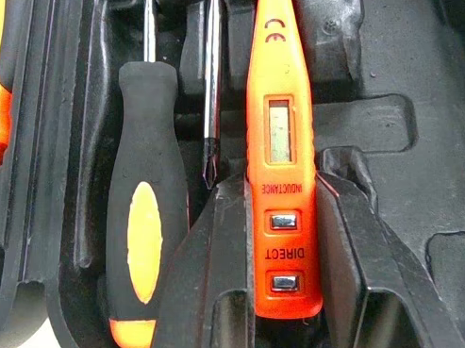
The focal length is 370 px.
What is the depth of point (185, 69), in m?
0.11
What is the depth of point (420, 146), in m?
0.11
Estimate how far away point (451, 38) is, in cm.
11.7
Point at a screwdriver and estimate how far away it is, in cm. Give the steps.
Pixel: (282, 172)
Opposite edges: (247, 131), (312, 128)
Span in the image = √((312 - 247)² + (131 - 128)²) = 65 px
Physical span ≈ 1.5 cm
Depth = focal length × physical span / span in the image = 370 × 1.5 / 65 = 8.5 cm
